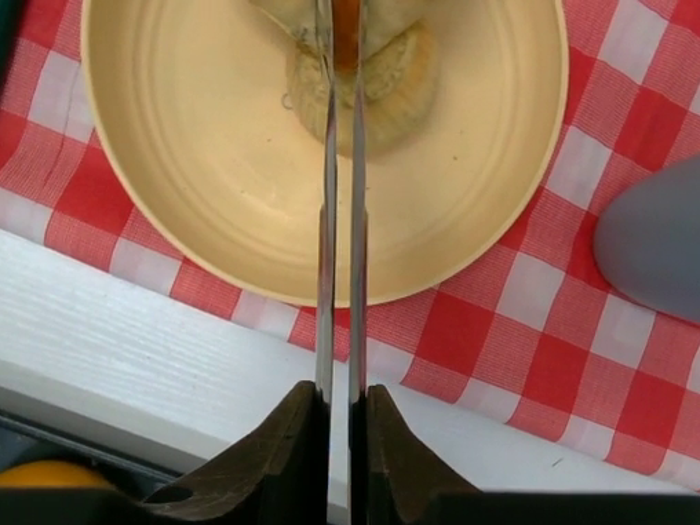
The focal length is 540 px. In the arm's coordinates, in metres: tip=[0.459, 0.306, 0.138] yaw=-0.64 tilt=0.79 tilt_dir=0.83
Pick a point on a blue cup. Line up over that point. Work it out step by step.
Blue cup: at (695, 241)
Where the gripper would land: (328, 349)
Gap right in the picture ≈ 0.123 m
Gap up in the picture ≈ 0.046 m
Picture right, in the arm's axes = (cos(yaw), sin(yaw)) = (cos(-0.64), sin(-0.64)) = (0.802, -0.597)
Picture up, in the arm's axes = (-sin(yaw), cos(yaw)) = (0.597, 0.802)
Move = gap right · picture right + gap up · picture up = 0.123 · (0.802, -0.597) + 0.046 · (0.597, 0.802) = (0.126, -0.037) m
Goal = tip + move = (0.459, 0.306) + (0.126, -0.037) = (0.585, 0.269) m
Length of the move = √(0.126² + (-0.037)²) = 0.131 m
Lined up before the move (within 0.02 m)? 0.131 ≥ 0.02, so no
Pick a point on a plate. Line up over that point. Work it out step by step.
Plate: at (210, 155)
Where the gripper would land: (328, 349)
Gap right in the picture ≈ -0.052 m
Gap up in the picture ≈ 0.087 m
Picture right, in the arm's axes = (cos(yaw), sin(yaw)) = (cos(-0.64), sin(-0.64)) = (0.802, -0.597)
Picture up, in the arm's axes = (-sin(yaw), cos(yaw)) = (0.597, 0.802)
Move = gap right · picture right + gap up · picture up = -0.052 · (0.802, -0.597) + 0.087 · (0.597, 0.802) = (0.010, 0.101) m
Goal = tip + move = (0.459, 0.306) + (0.010, 0.101) = (0.469, 0.407) m
Length of the move = √(0.010² + 0.101²) = 0.101 m
Lined up before the move (within 0.02 m)? 0.101 ≥ 0.02, so no
